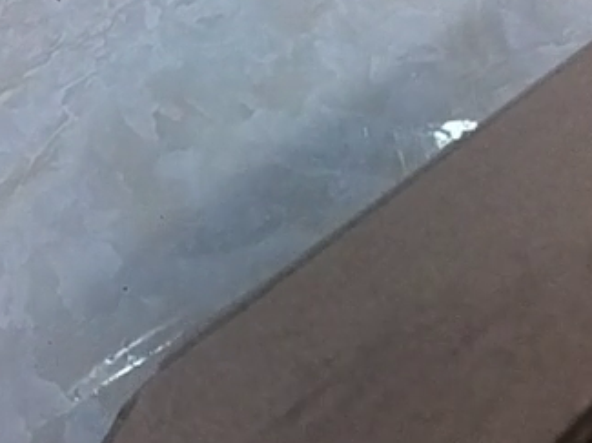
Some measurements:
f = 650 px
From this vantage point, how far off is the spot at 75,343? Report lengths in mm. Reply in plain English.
The spot at 75,343 is at a depth of 209 millimeters.
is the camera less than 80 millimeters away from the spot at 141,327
No.
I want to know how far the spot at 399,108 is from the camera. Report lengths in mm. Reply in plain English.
The spot at 399,108 sits 243 millimeters from the camera.
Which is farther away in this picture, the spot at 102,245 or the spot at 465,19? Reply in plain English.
Of the spot at 102,245 and the spot at 465,19, the more remote from the camera is the spot at 465,19.
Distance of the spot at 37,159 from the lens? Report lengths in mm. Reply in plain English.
The estimated depth of the spot at 37,159 from the camera is 243 millimeters.
